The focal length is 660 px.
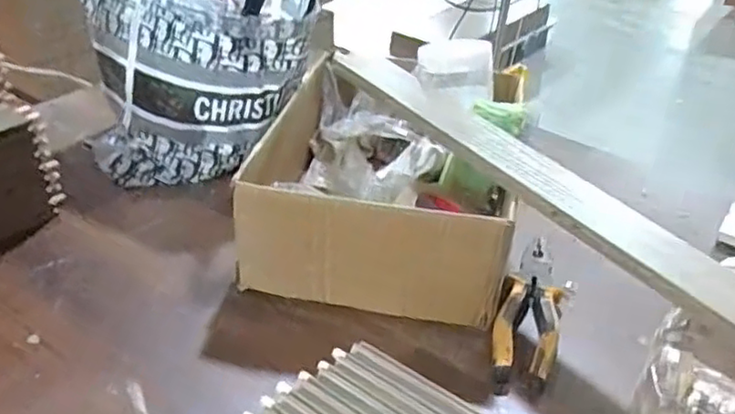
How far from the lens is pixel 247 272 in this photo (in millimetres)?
611

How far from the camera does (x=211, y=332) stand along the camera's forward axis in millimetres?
585

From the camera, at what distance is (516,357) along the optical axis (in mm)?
583

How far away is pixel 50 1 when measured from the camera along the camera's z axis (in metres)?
1.32

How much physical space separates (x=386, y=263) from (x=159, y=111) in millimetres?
329

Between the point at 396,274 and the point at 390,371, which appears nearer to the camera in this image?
the point at 390,371

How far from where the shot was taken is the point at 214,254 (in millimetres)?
668

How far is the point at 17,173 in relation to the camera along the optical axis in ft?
2.16

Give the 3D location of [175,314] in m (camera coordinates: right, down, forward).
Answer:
(-0.174, 0.097, 0.598)

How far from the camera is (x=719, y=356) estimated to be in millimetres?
464

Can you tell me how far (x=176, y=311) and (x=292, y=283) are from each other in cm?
10.8

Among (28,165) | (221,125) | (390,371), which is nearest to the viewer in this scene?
(390,371)

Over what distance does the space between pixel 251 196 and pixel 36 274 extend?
0.23 meters

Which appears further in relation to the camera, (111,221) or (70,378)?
(111,221)

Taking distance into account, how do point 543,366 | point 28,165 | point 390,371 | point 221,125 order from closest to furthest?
point 390,371
point 543,366
point 28,165
point 221,125

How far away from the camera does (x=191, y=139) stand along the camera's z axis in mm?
746

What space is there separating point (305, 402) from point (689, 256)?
0.31m

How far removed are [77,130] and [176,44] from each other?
11.96 inches

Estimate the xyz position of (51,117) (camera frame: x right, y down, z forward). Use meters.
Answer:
(-0.429, -0.122, 0.894)

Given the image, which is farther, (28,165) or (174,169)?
(174,169)

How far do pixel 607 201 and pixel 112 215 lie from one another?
50.4 centimetres

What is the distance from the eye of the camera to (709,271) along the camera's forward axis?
1.597 ft

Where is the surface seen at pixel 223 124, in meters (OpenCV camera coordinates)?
(-0.163, -0.093, 0.745)
